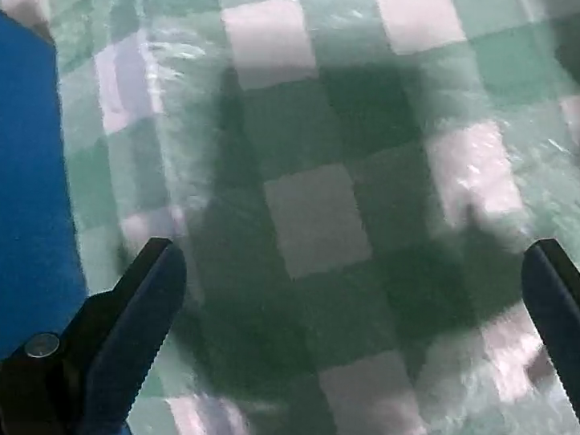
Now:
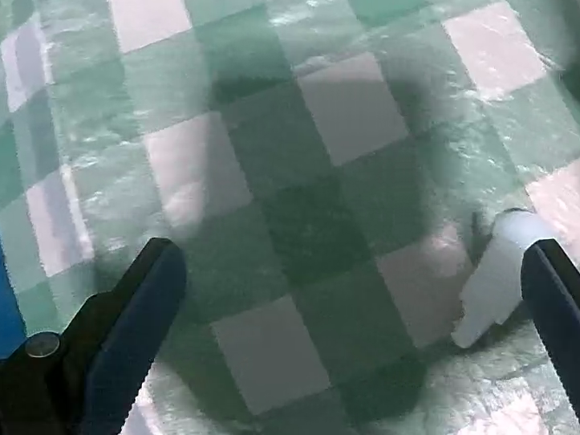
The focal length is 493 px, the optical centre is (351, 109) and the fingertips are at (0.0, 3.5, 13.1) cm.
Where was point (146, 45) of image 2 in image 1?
[268, 86]
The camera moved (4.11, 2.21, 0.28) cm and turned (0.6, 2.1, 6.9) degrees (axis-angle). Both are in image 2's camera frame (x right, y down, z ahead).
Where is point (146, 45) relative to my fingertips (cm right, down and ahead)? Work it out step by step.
Match in image 1: (268, 86)
Lens distortion: too large to triangulate
Estimated depth ~ 17.8 cm
Right of the camera ~ -7.9 cm
Down from the camera ~ -2.5 cm
From the fingertips = (right, down, depth) - fingertips = (-7.9, -2.5, 17.8) - (0.0, 3.5, 13.1) = (-7.9, -6.0, 4.7) cm
If I closed now, would that point be between the fingertips? no
